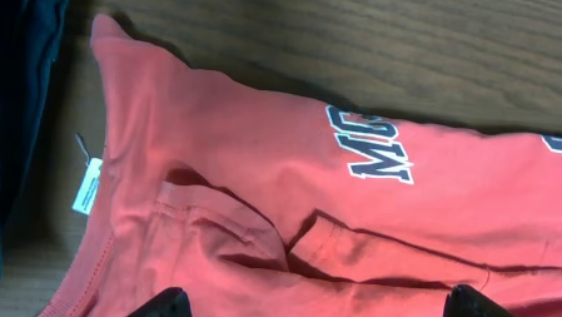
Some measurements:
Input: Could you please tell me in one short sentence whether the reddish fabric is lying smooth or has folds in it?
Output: The reddish fabric has folds and creases in it.
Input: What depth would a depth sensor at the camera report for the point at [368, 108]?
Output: 27.8 cm.
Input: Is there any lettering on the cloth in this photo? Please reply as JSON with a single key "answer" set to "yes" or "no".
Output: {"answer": "yes"}
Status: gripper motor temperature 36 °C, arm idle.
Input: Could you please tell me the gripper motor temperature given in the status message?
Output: 36 °C
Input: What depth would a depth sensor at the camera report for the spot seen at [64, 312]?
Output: 24.0 cm.
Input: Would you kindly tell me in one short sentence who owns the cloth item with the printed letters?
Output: I can't tell who owns it from the photo.
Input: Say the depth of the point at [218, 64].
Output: 26.7 cm.
